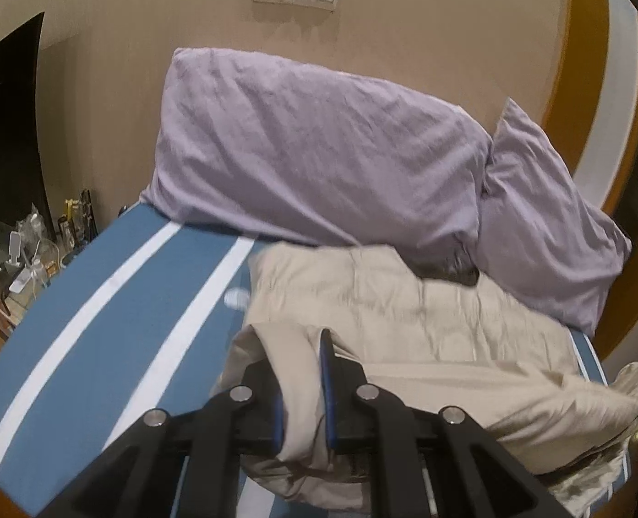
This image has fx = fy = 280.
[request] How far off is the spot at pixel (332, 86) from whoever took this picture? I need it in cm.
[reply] About 38.5 cm.
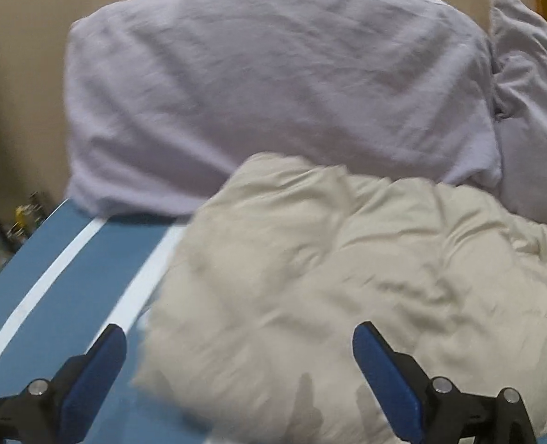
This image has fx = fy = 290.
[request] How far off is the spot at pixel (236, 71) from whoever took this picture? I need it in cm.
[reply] About 26.8 cm.
